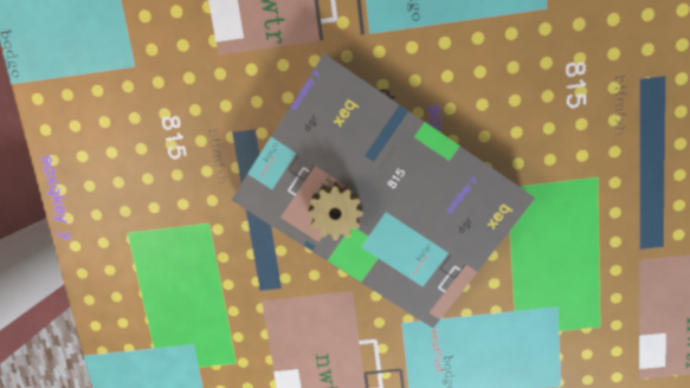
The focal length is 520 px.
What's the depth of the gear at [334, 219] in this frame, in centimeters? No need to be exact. Roughly 36 centimeters.
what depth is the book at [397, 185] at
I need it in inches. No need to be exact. Roughly 15 inches.
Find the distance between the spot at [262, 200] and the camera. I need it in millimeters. Roughly 376 millimeters.
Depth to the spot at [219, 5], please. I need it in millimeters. Roughly 367 millimeters.
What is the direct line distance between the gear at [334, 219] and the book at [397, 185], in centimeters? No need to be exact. Roughly 5 centimeters.
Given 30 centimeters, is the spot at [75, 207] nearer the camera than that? No.
